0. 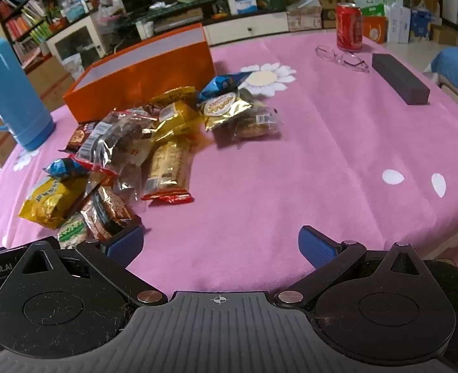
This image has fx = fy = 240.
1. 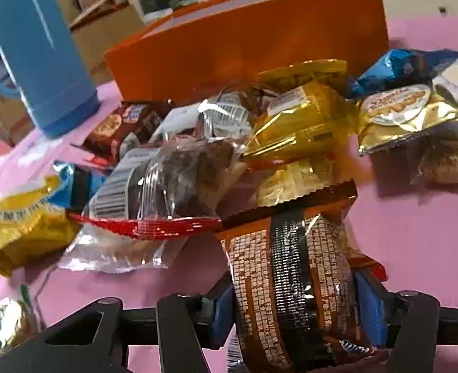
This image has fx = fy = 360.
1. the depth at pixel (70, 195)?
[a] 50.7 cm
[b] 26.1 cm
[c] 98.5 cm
b
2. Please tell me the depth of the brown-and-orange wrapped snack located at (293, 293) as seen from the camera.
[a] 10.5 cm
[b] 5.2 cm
a
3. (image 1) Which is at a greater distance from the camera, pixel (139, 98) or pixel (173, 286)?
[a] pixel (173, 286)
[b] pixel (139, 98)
b
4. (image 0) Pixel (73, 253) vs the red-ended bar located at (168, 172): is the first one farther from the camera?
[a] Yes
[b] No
b
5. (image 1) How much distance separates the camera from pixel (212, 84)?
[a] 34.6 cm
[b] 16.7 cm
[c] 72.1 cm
a
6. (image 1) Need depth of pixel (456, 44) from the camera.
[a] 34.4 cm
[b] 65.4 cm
a
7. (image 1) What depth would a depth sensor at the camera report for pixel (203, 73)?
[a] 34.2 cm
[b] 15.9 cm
a
